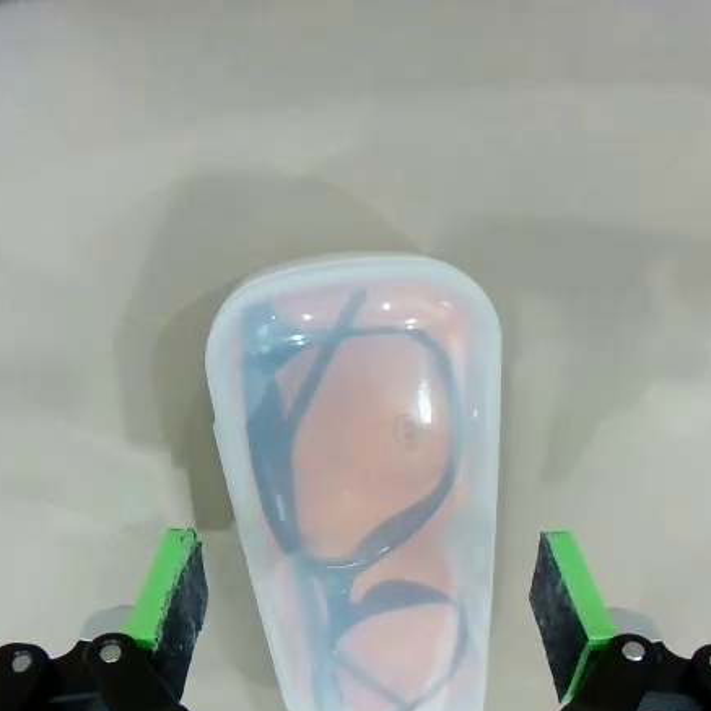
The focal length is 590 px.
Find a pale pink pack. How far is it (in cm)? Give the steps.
Position in the image: (355, 490)
Opposite edges: (231, 504), (497, 504)
Size in the image = 497 - 231 = 266 px
Actual size ≈ 7.3 cm
Depth = focal length × actual size / size in the image = 590 × 7.3 / 266 = 16.2 cm
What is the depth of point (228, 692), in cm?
18.9
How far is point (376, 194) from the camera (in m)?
0.130
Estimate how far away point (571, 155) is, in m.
0.132
